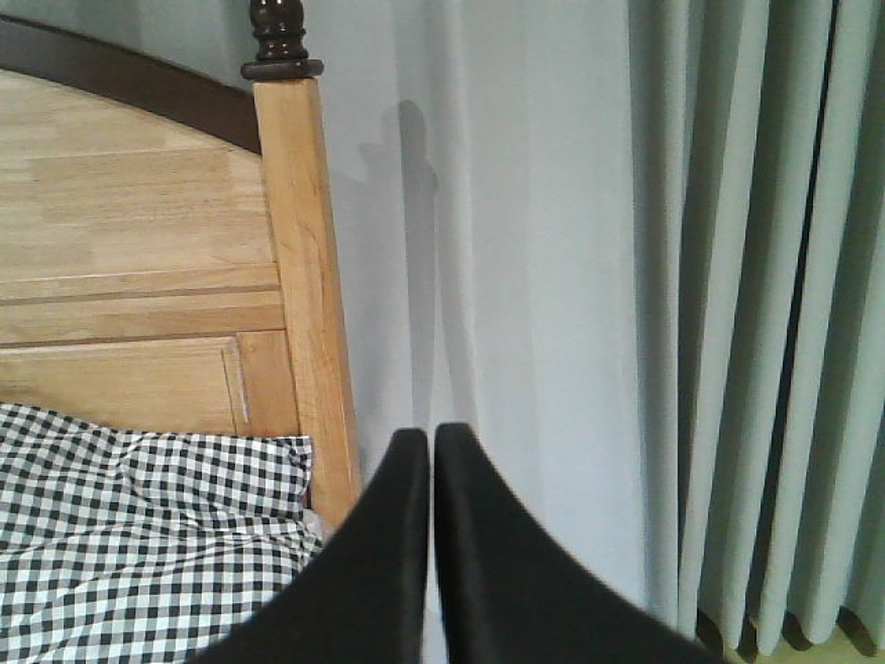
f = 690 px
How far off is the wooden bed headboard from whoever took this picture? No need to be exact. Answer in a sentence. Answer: It's roughly 84 centimetres from the lens.
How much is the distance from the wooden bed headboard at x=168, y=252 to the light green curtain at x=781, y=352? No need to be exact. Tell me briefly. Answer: Around 87 centimetres.
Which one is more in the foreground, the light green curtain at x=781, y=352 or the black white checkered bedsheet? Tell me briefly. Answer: Closer: the black white checkered bedsheet
